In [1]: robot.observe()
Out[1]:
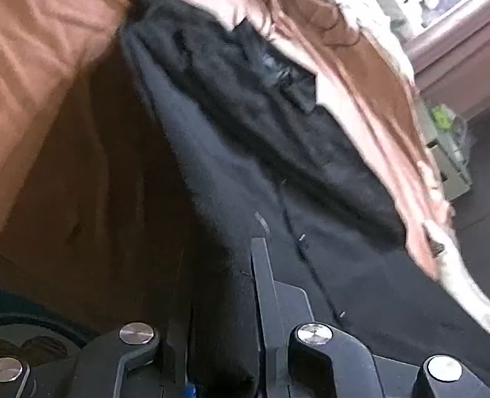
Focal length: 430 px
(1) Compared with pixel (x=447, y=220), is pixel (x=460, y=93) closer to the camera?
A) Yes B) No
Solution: B)
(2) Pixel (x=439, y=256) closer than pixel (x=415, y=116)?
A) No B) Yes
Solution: B)
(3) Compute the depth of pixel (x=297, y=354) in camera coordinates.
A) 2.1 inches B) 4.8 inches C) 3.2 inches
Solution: C)
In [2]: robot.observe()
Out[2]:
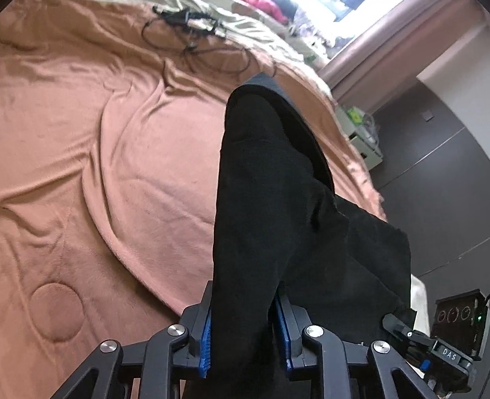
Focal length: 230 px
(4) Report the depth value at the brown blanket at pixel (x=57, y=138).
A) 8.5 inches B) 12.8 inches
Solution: A)
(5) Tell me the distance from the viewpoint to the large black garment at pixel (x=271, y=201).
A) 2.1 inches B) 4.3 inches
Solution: B)
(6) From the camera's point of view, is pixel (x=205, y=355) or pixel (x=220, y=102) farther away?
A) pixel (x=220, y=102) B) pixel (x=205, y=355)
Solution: A)
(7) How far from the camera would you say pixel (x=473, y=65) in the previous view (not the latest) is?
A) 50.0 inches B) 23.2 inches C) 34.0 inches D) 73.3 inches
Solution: D)
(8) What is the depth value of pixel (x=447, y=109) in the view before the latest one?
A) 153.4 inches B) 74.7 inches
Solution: B)
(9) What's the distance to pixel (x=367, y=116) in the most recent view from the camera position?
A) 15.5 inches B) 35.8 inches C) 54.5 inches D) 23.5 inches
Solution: C)
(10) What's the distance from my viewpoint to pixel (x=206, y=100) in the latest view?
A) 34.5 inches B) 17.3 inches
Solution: B)
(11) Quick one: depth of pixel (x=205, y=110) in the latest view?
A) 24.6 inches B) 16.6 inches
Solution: B)
